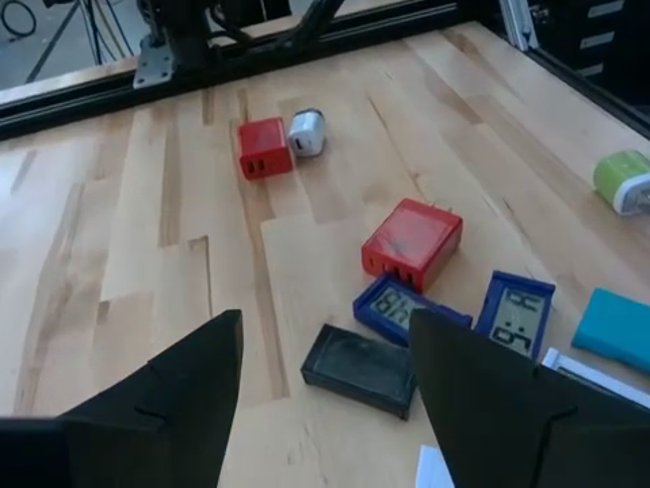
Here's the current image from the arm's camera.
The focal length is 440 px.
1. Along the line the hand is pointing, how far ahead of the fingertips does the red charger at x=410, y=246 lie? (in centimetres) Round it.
About 17 cm.
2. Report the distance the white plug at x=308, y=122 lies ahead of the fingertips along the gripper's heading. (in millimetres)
About 321 mm.
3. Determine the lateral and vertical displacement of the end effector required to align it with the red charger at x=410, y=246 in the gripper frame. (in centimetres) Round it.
Right: 7 cm / down: 4 cm.
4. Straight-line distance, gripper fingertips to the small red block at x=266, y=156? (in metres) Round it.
About 0.30 m.
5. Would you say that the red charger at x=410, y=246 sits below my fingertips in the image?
No.
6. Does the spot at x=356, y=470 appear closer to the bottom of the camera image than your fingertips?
Yes.
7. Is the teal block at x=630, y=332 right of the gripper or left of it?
Right.
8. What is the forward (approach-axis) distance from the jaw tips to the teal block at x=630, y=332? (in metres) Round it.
About 0.10 m.
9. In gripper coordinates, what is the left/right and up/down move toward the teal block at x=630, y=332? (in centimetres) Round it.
Right: 17 cm / down: 6 cm.
